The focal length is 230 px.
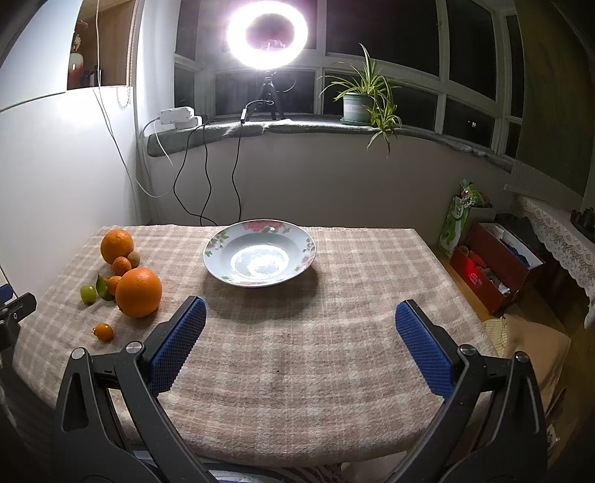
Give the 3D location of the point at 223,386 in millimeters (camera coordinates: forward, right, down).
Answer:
(189, -78, 157)

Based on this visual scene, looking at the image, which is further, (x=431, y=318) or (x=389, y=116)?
(x=389, y=116)

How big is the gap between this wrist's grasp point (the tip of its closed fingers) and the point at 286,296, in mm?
193

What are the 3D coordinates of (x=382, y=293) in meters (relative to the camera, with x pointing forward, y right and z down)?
(0.319, 0.124, 0.088)

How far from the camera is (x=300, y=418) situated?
166 mm

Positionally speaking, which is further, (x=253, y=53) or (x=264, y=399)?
(x=253, y=53)

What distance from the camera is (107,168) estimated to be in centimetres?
48.1

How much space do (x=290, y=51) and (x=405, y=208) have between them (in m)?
0.710

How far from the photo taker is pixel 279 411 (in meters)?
0.171

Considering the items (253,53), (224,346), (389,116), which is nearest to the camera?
(224,346)

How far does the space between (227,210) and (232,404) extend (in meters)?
0.657

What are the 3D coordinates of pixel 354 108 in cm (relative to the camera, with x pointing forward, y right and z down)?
(65.4, 18.1, -41.6)

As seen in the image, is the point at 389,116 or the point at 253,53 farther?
the point at 253,53

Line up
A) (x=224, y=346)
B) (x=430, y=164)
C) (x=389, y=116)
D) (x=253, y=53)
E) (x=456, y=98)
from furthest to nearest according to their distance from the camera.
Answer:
(x=456, y=98), (x=430, y=164), (x=253, y=53), (x=389, y=116), (x=224, y=346)

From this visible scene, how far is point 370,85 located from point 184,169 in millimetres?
683

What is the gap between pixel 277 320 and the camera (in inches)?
10.83

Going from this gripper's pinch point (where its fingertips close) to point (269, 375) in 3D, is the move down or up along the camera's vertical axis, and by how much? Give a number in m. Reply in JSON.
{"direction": "down", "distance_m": 0.111}

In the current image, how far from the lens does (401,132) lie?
0.641 m

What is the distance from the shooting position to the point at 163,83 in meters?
0.668

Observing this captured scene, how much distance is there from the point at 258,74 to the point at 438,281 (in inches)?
57.64

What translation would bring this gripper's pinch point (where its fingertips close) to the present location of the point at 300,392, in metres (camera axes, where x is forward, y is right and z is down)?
(0.062, 0.000, 0.121)

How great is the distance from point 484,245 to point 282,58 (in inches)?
38.11

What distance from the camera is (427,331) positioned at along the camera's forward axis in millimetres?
76

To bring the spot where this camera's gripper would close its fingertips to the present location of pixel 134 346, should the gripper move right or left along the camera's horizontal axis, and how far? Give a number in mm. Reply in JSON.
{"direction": "left", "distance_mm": 63}

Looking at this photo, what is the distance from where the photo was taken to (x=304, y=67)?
43.90 inches

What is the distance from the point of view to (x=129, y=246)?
34.5 centimetres

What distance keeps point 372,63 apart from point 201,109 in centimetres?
107.5
